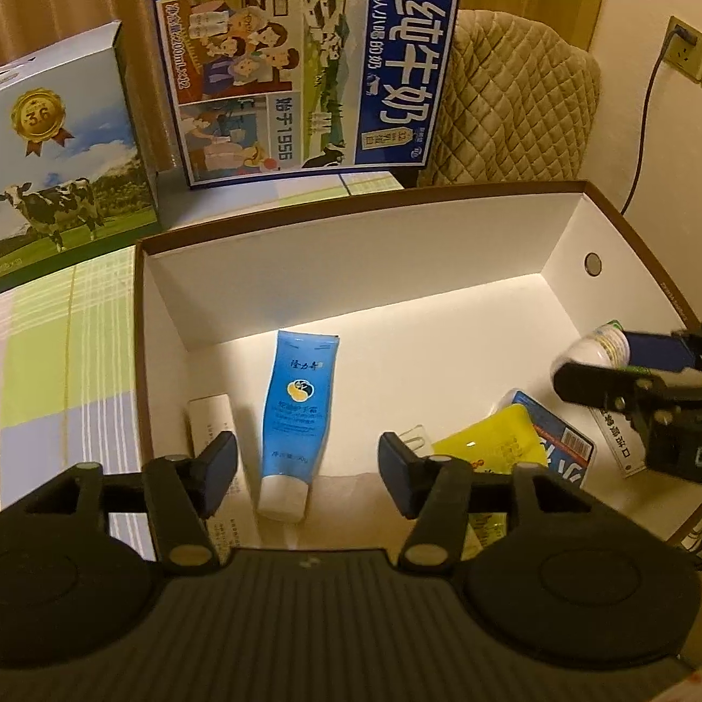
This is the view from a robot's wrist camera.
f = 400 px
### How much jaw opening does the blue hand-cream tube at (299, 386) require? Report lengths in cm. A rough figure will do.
Approximately 4 cm

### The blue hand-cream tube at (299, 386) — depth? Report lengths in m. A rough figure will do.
Approximately 0.28 m

